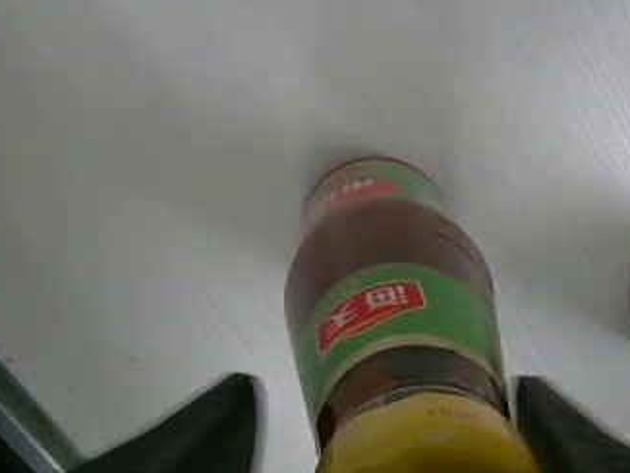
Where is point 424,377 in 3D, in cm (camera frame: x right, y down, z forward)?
(1.6, 2.1, 11.1)

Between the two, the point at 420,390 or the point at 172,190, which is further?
the point at 172,190

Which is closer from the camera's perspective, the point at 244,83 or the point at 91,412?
the point at 244,83

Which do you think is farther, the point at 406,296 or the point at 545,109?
the point at 545,109

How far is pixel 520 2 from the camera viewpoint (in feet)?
0.84

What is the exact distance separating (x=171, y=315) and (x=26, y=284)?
0.171ft

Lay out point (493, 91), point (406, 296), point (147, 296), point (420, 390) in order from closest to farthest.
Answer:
point (420, 390) → point (406, 296) → point (493, 91) → point (147, 296)

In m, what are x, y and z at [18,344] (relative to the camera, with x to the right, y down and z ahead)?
(-0.108, 0.041, 0.291)

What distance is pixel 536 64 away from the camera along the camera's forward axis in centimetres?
26.0

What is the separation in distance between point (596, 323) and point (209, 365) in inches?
5.86

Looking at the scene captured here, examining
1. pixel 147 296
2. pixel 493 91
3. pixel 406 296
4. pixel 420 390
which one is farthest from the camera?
pixel 147 296

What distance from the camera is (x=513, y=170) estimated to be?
26.8 cm

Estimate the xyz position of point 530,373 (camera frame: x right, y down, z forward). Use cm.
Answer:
(8.4, 5.3, 28.5)

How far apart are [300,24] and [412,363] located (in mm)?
172

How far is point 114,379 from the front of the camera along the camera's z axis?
0.29 metres

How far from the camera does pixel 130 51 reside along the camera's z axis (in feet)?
0.87

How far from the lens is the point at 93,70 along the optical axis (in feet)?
0.88

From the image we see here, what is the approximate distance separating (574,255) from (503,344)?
4.3 cm

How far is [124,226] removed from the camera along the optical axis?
0.917 feet

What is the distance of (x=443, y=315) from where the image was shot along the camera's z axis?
0.436 feet

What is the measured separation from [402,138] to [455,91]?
2.4 cm

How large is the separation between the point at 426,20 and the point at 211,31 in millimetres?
71

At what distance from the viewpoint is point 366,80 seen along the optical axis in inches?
10.39
